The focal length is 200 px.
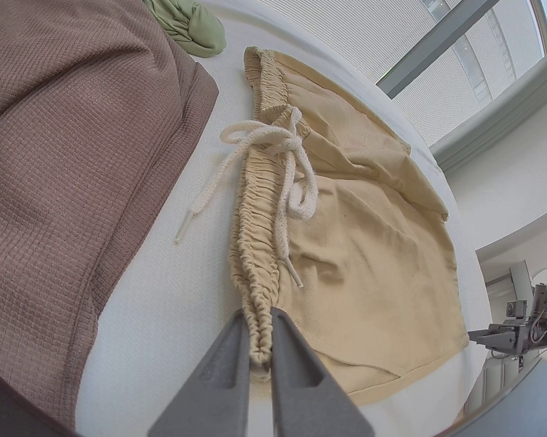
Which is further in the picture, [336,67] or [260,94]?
[336,67]

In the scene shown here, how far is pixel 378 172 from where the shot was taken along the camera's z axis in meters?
0.201

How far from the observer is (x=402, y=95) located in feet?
3.730

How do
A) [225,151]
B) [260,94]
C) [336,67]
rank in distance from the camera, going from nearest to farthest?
[225,151] < [260,94] < [336,67]

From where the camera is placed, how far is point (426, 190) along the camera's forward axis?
0.825 feet

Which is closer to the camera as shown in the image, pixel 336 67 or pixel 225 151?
pixel 225 151

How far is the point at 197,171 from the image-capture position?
12.3 centimetres

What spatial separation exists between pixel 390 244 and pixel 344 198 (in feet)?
0.296

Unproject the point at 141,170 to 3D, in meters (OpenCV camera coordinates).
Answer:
(-0.068, -0.025, 0.091)

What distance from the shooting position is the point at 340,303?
0.437 feet

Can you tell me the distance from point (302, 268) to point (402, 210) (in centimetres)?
19.4

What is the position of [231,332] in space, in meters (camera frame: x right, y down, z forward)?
(-0.015, 0.042, 0.069)

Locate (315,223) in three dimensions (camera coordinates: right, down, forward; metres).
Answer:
(0.027, 0.003, 0.132)

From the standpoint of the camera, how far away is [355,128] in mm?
247

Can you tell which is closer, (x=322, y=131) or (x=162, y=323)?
(x=162, y=323)

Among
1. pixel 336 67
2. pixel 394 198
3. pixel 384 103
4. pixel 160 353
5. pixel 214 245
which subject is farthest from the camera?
pixel 384 103

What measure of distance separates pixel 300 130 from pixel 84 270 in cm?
14.9

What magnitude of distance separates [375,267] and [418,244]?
10.3 centimetres

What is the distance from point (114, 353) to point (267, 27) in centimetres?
56.3

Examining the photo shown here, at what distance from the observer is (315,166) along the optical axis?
162 mm

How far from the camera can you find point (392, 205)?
0.723 feet

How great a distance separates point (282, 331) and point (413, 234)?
23.4cm

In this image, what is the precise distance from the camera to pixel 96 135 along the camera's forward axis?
72mm
